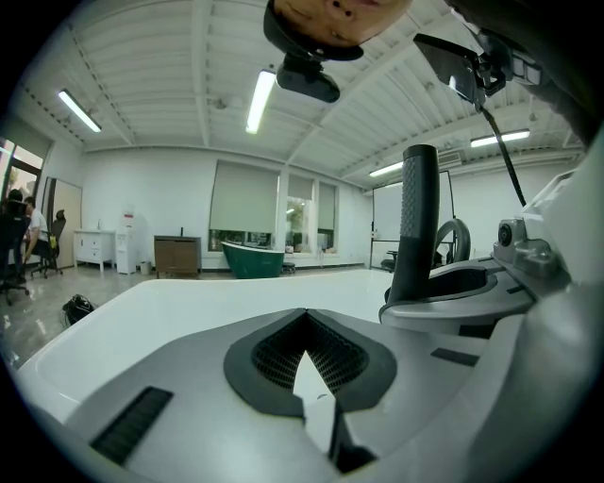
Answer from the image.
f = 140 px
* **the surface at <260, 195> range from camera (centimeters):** 323
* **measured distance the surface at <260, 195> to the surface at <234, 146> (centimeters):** 126
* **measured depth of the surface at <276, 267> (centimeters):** 274
